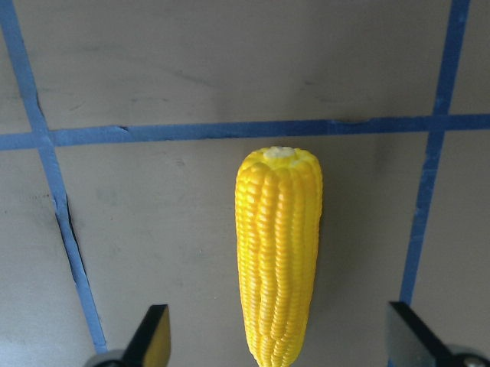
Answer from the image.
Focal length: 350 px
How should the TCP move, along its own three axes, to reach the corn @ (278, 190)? right by 0.3 cm; up by 5.2 cm; forward by 2.5 cm
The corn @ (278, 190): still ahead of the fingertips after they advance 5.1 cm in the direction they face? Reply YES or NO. NO
